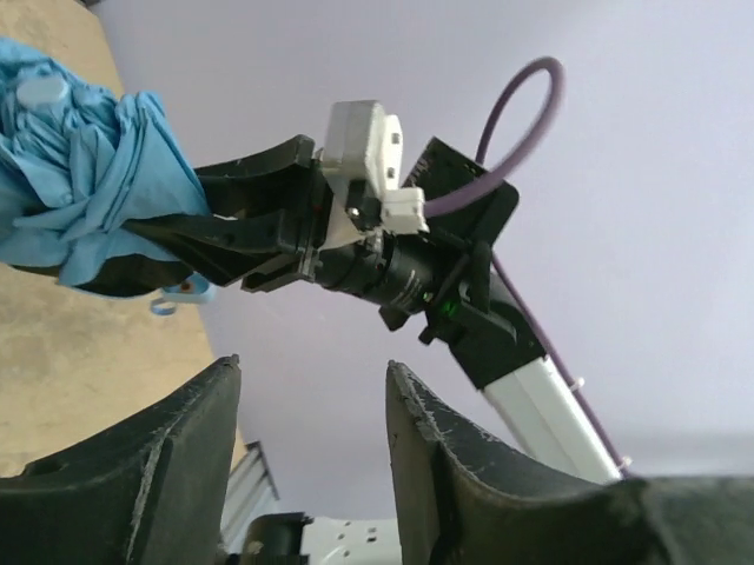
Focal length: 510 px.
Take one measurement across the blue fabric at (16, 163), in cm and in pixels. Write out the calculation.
Physical size: about 12.4 cm
Edge pixels: (12, 41), (21, 265)
Apparent size = sqrt((21 - 12)^2 + (265 - 41)^2) = 224 px
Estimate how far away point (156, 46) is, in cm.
77.7
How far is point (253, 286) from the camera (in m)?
0.337
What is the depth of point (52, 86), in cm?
23.4
